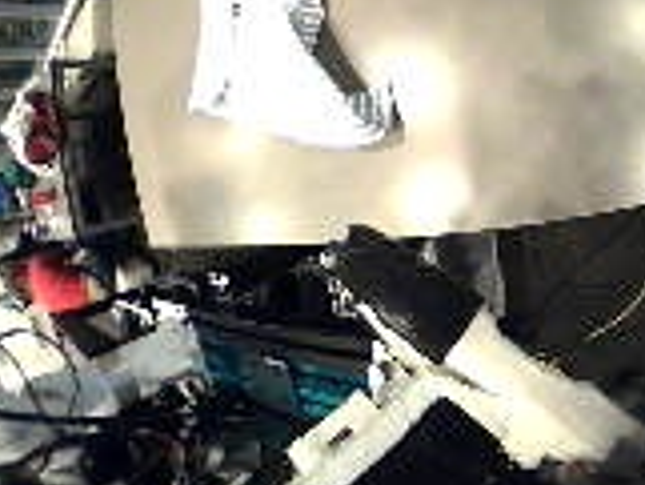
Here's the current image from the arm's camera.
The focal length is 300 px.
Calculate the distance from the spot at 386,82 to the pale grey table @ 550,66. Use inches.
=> 5.9 in.
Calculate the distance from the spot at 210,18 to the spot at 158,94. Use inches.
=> 8.1 in.
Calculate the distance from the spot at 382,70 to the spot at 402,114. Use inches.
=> 1.9 in.
